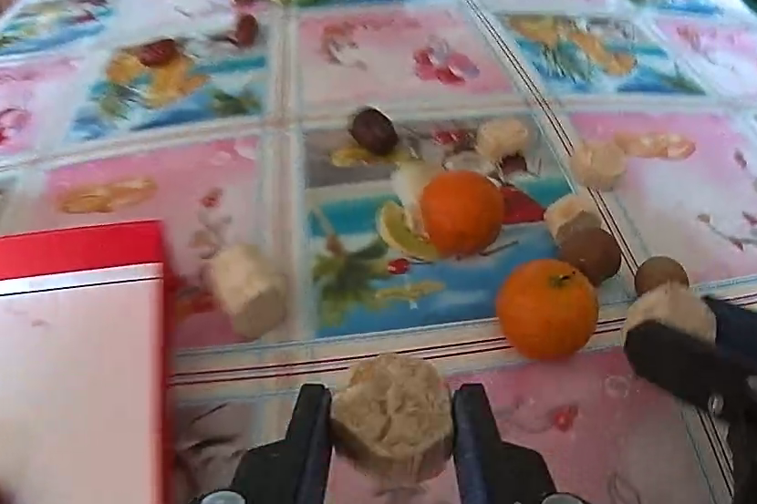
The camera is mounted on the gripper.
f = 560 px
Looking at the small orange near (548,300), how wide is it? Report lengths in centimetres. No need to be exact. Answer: 3 centimeters.
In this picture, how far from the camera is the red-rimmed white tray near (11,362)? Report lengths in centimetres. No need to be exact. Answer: 18 centimeters.
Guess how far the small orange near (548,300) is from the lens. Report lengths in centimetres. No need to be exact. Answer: 18 centimeters.
